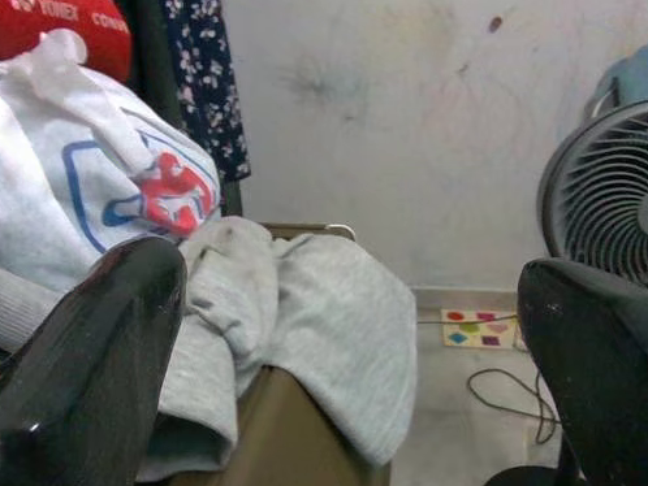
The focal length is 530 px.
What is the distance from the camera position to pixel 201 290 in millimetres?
250

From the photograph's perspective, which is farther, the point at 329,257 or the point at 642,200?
the point at 642,200

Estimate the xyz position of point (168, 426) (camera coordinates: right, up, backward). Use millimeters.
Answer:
(-69, -81, -233)

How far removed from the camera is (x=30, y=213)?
29.5 centimetres

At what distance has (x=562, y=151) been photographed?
64.4 centimetres

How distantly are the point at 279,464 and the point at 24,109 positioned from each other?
0.265m

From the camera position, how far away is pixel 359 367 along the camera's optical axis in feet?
1.178

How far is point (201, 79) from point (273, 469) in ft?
3.362

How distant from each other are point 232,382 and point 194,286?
0.048m

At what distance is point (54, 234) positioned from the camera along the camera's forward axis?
300 mm

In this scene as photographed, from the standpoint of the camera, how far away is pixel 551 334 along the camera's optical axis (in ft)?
0.302

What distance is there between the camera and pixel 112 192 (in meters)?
0.343

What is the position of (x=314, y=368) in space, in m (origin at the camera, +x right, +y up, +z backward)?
(-0.006, -0.078, -0.329)

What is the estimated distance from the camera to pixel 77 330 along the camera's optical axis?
0.217ft

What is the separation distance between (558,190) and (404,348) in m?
0.342

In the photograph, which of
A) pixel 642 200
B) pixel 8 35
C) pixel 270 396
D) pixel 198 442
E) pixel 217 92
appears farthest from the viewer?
pixel 217 92

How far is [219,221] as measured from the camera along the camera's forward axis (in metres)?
0.396

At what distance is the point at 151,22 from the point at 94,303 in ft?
3.128

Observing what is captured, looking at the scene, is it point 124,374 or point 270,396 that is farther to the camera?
point 270,396

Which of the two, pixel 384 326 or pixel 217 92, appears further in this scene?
pixel 217 92

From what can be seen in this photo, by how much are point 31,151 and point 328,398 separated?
0.234 meters

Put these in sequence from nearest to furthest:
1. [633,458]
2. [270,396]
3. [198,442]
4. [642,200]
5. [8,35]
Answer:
[633,458], [198,442], [270,396], [8,35], [642,200]

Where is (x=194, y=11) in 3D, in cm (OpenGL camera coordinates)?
(-27.3, 48.9, -110.1)
